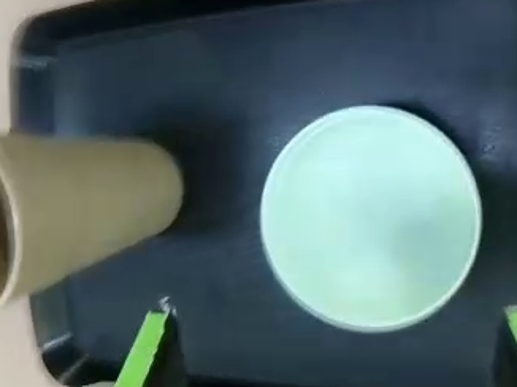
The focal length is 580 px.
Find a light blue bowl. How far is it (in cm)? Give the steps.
Position in the image: (371, 206)
Edge pixels: (371, 107), (371, 330)
Apparent size = 330 − 107 = 223 px
Real size ≈ 11.5 cm
Depth = focal length × real size / apparent size = 580 × 11.5 / 223 = 29.9 cm
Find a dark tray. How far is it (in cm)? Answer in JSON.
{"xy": [216, 65], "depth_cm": 37.2}
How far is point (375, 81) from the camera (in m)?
0.344
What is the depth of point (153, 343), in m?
0.119
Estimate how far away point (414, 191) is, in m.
0.286
